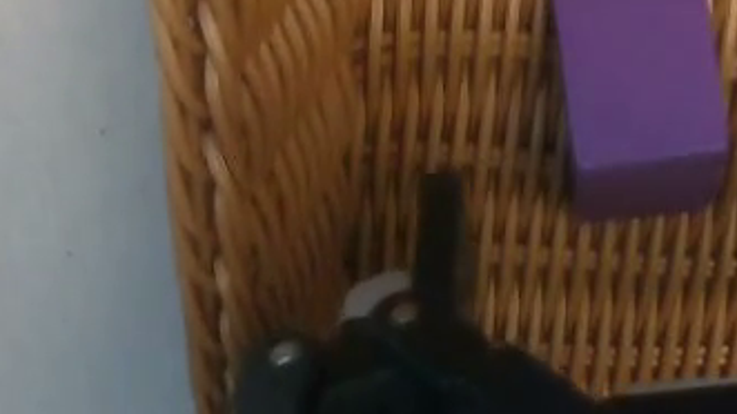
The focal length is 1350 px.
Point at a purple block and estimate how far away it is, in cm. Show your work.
Pixel: (635, 79)
Opposite edges: (561, 91), (720, 73)
Size in pixels = √((720 - 561)² + (91 - 73)²) = 160 px
True size ≈ 3.0 cm
Distance from the camera = focal length · true size / size in pixels = 1350 · 3.0 / 160 = 25.3 cm
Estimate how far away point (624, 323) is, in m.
0.318
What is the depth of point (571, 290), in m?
0.313
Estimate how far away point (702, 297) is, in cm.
31.6
